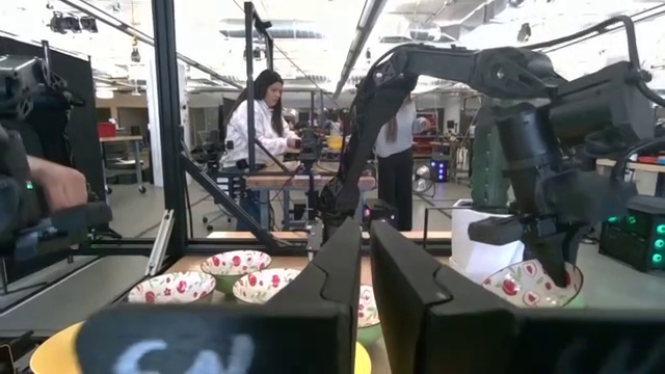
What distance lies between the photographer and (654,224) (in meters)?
2.31

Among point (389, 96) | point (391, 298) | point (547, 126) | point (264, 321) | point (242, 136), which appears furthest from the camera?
point (242, 136)

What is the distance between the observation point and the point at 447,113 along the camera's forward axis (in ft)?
14.22

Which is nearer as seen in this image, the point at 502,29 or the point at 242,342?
the point at 242,342

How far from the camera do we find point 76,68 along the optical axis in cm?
236.1

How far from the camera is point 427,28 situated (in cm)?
409.3

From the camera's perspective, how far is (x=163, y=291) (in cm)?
52.0

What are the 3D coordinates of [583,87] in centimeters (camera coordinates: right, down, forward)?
(25.8, -9.7, 33.8)

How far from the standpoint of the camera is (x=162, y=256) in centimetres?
67.8

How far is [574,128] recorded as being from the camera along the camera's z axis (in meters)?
0.35

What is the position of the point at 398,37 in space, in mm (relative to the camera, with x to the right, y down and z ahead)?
(826, -1790, 4117)

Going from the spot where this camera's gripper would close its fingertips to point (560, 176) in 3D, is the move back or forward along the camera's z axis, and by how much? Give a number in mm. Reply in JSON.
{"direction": "forward", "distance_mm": 260}

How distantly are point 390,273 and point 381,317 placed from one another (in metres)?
0.02

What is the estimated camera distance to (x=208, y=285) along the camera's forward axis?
0.52 metres

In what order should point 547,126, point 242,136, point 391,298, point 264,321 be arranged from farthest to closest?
point 242,136 > point 547,126 > point 391,298 > point 264,321

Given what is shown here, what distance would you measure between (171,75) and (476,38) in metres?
4.17

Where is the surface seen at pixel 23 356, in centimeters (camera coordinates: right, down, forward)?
(-34.7, 19.7, 37.5)

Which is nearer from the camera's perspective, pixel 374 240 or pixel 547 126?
pixel 374 240

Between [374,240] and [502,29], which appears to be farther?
[502,29]

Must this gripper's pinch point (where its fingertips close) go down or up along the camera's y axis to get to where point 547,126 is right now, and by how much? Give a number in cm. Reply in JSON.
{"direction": "up", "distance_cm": 8.2}

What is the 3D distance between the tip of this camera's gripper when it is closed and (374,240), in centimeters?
1.5

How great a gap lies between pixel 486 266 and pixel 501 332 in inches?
24.42

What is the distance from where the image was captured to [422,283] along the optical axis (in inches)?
2.57

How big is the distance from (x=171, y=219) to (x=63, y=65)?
229.0 centimetres

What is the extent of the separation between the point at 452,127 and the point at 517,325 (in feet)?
15.17

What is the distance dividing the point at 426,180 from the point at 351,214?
3.77 m

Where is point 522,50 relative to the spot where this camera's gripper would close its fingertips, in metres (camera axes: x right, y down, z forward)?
(0.209, -0.171, 0.273)
